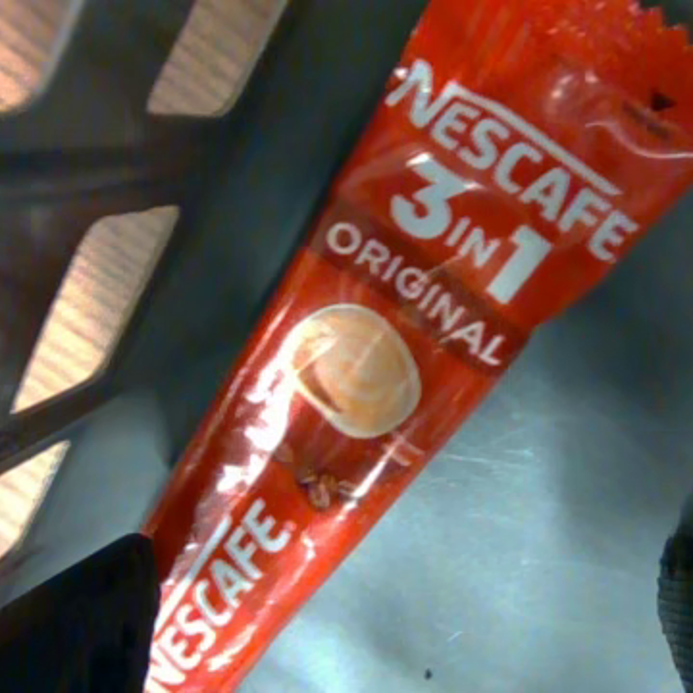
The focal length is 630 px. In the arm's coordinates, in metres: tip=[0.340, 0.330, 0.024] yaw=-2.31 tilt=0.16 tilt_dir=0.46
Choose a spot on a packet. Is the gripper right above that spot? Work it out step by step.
Packet: pixel (561, 114)
Where the gripper would land: (406, 533)
Offset right in the picture ≈ 0.018 m
Offset up in the picture ≈ 0.065 m
Picture right, in the arm's axes = (cos(yaw), sin(yaw)) = (cos(-2.31), sin(-2.31)) = (-0.674, -0.739)
Picture up, in the arm's axes = (-sin(yaw), cos(yaw)) = (0.739, -0.674)
Move = offset right × picture right + offset up × picture up = 0.018 × (-0.674, -0.739) + 0.065 × (0.739, -0.674) = (0.036, -0.057) m
New position = tip + move = (0.340, 0.330) + (0.036, -0.057) = (0.376, 0.273) m
Length of the move = √(0.036² + (-0.057)²) = 0.067 m
Lined up (within 0.02 m)? 0.067 ≥ 0.02, so no
